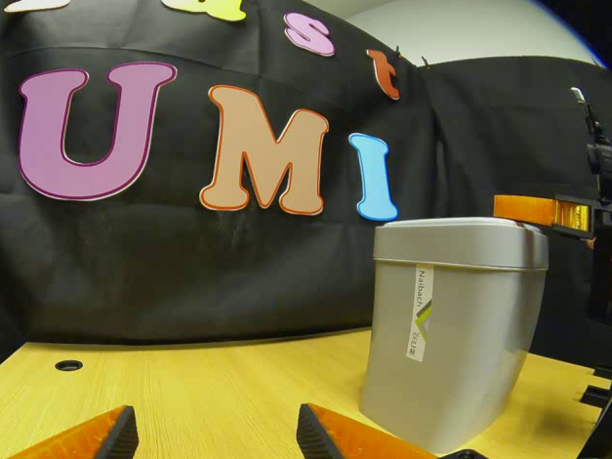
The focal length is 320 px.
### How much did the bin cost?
The photo doesn't show what the bin cost, so I can't tell.

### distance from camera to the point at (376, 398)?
33.4 cm

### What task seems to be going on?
Robot manipulation involving a bin

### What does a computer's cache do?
It keeps frequently used data close at hand so it can be accessed faster.

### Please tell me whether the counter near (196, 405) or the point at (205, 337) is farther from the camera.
the point at (205, 337)

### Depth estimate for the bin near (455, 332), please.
26.3 cm

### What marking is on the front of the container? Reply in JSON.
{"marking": "pale vertical label with text and a green and dark design"}

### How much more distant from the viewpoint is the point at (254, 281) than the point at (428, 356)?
35.0 cm

